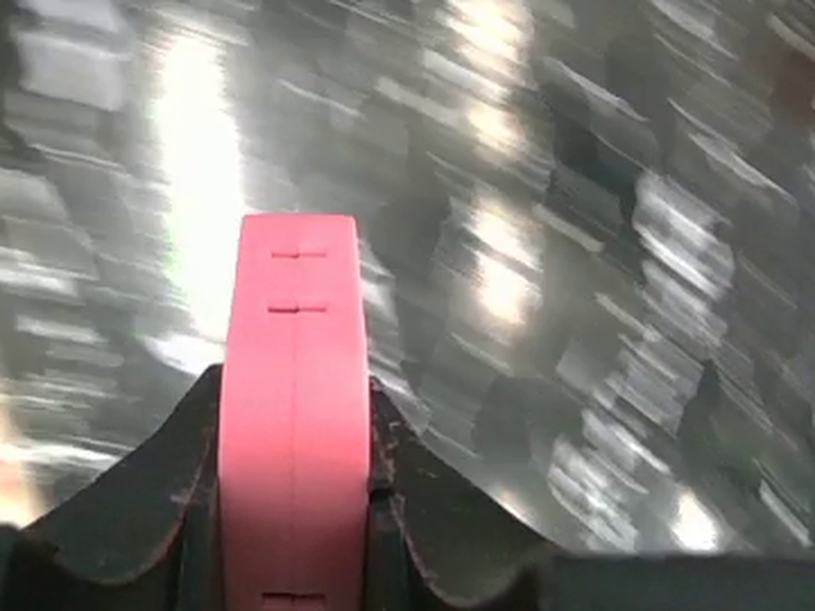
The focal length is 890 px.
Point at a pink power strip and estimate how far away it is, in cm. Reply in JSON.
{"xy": [295, 372], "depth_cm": 10.7}
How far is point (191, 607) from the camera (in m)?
0.076
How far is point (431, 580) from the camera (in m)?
0.064
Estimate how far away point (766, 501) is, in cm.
45.5
